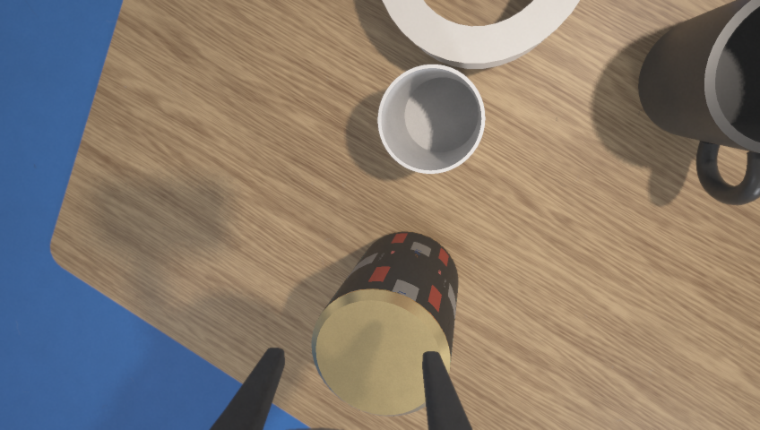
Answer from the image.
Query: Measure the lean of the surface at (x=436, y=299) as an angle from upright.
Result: 0 degrees
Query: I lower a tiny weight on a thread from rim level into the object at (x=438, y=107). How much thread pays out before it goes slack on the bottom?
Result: 3 in
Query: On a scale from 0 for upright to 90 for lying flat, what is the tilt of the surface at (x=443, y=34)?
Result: 90 degrees
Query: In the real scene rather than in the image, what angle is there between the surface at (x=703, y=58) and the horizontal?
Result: 90 degrees
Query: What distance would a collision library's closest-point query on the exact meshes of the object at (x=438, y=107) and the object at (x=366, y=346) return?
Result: 2 in
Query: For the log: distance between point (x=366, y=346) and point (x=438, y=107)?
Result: 6 in
